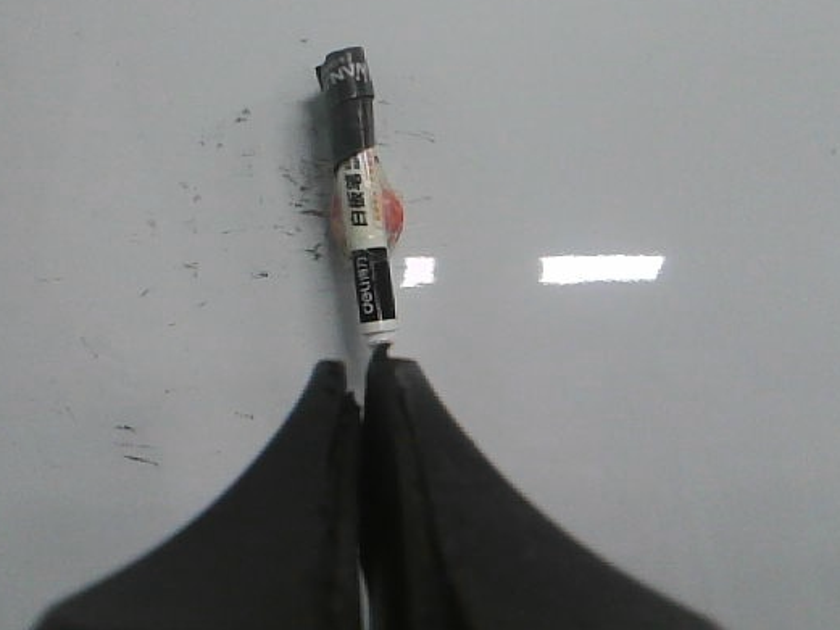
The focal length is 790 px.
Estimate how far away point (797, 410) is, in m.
0.323
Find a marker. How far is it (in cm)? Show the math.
Location: (366, 208)
Edges: (330, 56), (394, 332)
Size in the image = sqrt((394 - 330)^2 + (332 - 56)^2) = 283 px
Actual size ≈ 10.9 cm
Depth = focal length * actual size / size in the image = 790 * 10.9 / 283 = 30.4 cm
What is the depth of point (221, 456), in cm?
31.8
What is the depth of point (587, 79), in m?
0.337
